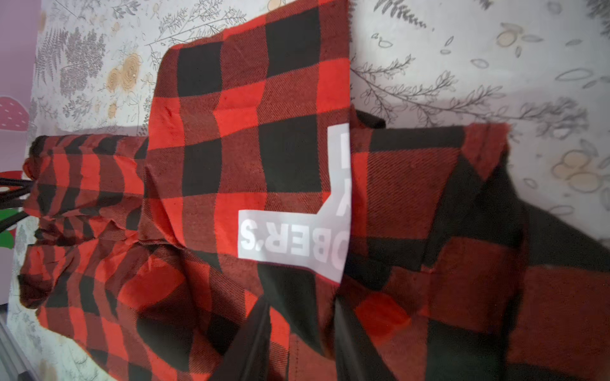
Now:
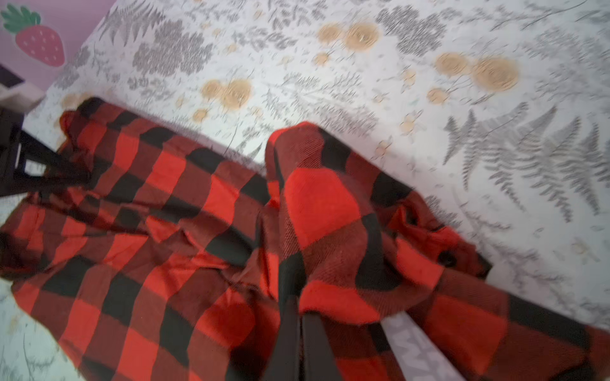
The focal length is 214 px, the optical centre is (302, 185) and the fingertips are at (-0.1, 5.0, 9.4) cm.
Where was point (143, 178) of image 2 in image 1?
[78, 186]
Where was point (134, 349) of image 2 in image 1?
[110, 332]
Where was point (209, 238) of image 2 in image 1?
[125, 216]
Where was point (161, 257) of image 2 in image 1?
[107, 251]
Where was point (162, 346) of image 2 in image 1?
[119, 323]
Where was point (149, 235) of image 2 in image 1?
[98, 235]
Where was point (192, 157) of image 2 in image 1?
[100, 149]
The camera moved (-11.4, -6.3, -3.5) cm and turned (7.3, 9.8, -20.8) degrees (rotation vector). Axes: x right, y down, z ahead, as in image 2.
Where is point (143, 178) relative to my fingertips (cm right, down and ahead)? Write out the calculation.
Match in image 1: (78, 186)
Lens distortion: small
Without the rotation = (78, 186) rotated by (-7.3, -9.8, 20.8) degrees = (3, 112)
Disparity in x = 3 - 143 = -140 px
Pixels from centre = 3 - 302 = -299 px
Depth = (focal length * move right - pixels from centre * move ahead) / disparity = (214 * (-11.4) - (-299) * (-3.5)) / (-140) = (-2439.6 - 1046.5) / (-140) = -3486.1 / (-140) = 24.9 cm
Right of the camera = (x - centre x) * depth / focal length = (143 - 302) * 24.9 / 214 = -18.5 cm
Down from the camera = (y - centre y) * depth / focal length = (178 - 185) * 24.9 / 214 = -0.8 cm
From the fingertips = (right, down, depth) - fingertips = (-18.5, -0.8, 24.9) - (-0.1, 5.0, 9.4) = (-18.4, -5.8, 15.5) cm
Between the fingers? no
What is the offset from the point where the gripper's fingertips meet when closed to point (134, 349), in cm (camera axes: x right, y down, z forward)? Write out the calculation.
Match in image 1: (110, 332)
Lens distortion: small
Without the rotation = (110, 332) rotated by (-7.3, -9.8, 20.8) degrees = (-58, 301)
Disparity in x = -58 - 134 = -192 px
Pixels from centre = -58 - 302 = -360 px
Depth = (focal length * move right - pixels from centre * move ahead) / disparity = (214 * (-11.4) - (-360) * (-3.5)) / (-192) = (-2439.6 - 1260) / (-192) = -3699.6 / (-192) = 19.3 cm
Right of the camera ~ -15.3 cm
Down from the camera ~ 13.9 cm
From the fingertips = (right, down, depth) - fingertips = (-15.3, 13.9, 19.3) - (-0.1, 5.0, 9.4) = (-15.2, 8.9, 9.9) cm
Between the fingers? no
